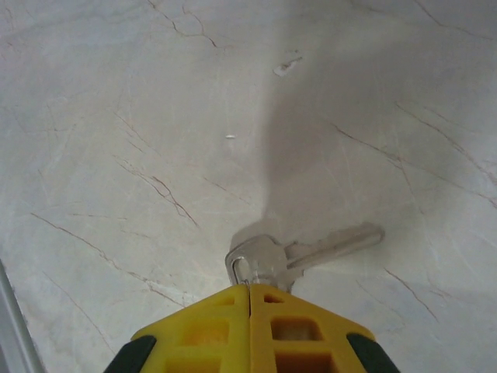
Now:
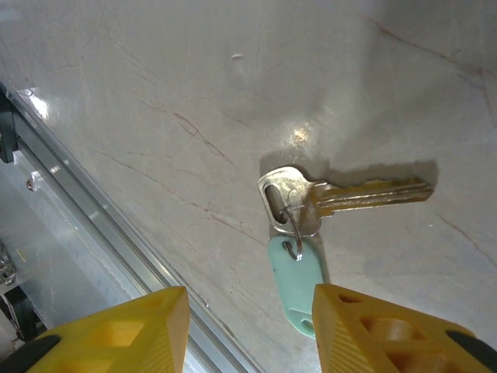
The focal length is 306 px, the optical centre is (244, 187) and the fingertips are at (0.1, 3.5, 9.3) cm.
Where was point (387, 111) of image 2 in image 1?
[342, 182]
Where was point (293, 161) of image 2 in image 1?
[261, 222]
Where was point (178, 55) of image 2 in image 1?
[177, 131]
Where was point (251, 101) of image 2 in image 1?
[234, 170]
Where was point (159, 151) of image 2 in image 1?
[116, 212]
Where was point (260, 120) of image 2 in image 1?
[237, 185]
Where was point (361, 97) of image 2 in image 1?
[324, 171]
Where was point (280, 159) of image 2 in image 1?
[249, 220]
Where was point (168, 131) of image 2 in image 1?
[136, 193]
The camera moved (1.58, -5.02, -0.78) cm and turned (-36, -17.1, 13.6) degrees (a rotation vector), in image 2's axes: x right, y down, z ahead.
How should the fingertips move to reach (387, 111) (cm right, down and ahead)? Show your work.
Match in image 1: (342, 182)
Lens distortion: small
Corrected for the turn = (342, 182) rotated by (36, 17.1, -13.6) degrees = (477, -124)
Parallax in y = -124 - 111 = -235 px
Pixels from centre = -124 - 187 = -311 px
Depth = (focal length · move down - pixels from centre · move ahead) / parallax = (306 · (-5.02) - (-311) · (-0.78)) / (-235) = (-1536.12 - 242.58) / (-235) = -1778.7 / (-235) = 7.6 cm
Right of the camera = (x - centre x) · depth / focal length = (387 - 244) · 7.6 / 306 = 3.6 cm
Down from the camera = (y - centre y) · depth / focal length = (111 - 187) · 7.6 / 306 = -1.9 cm
From the fingertips = (right, down, depth) - fingertips = (3.6, -1.9, 7.6) - (0.1, 3.5, 9.3) = (3.5, -5.4, -1.7) cm
Would the fingertips close on that exact spot? no
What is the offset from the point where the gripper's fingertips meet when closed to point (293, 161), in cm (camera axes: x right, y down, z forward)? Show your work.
Match in image 1: (261, 222)
Lens distortion: small
Corrected for the turn = (261, 222) rotated by (36, 17.1, -13.6) degrees = (353, -11)
Parallax in y = -11 - 161 = -172 px
Pixels from centre = -11 - 187 = -198 px
Depth = (focal length · move down - pixels from centre · move ahead) / parallax = (306 · (-5.02) - (-198) · (-0.78)) / (-172) = (-1536.12 - 154.44) / (-172) = -1690.56 / (-172) = 9.8 cm
Right of the camera = (x - centre x) · depth / focal length = (293 - 244) · 9.8 / 306 = 1.6 cm
Down from the camera = (y - centre y) · depth / focal length = (161 - 187) · 9.8 / 306 = -0.8 cm
From the fingertips = (right, down, depth) - fingertips = (1.6, -0.8, 9.8) - (0.1, 3.5, 9.3) = (1.5, -4.3, 0.5) cm
Would the fingertips close on that exact spot? no
